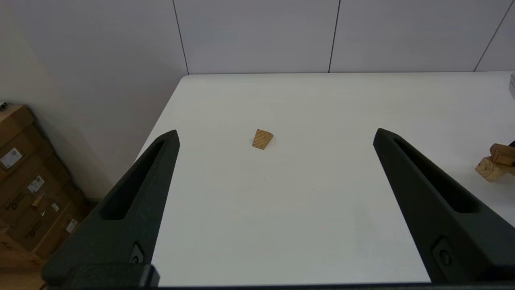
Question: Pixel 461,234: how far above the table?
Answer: Approx. 0.258 m

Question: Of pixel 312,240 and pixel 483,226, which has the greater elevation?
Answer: Pixel 483,226

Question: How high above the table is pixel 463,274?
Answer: Approx. 0.251 m

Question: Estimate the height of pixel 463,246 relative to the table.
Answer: Approx. 0.256 m

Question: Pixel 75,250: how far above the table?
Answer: Approx. 0.261 m

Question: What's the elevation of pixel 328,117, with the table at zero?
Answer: Approx. 0.000 m

